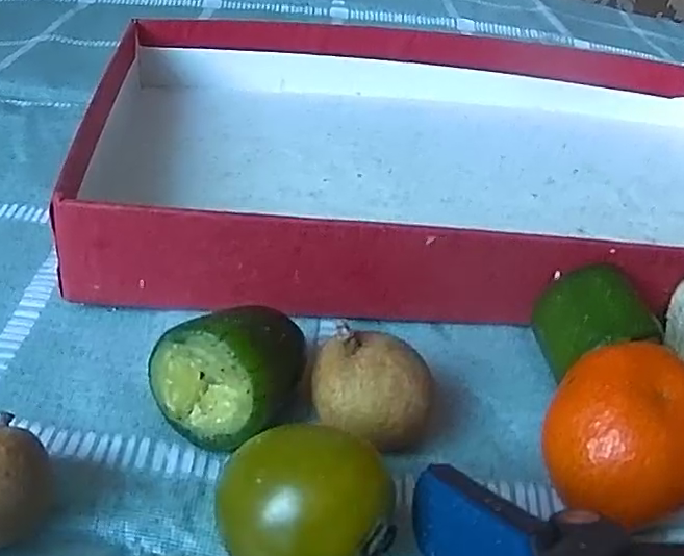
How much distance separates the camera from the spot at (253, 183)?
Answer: 28.5 cm
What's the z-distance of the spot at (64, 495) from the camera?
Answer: 15.7 cm
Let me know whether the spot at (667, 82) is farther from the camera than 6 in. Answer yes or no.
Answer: yes
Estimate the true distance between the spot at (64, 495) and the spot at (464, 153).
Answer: 23.0 cm
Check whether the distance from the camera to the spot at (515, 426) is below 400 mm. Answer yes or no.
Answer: yes
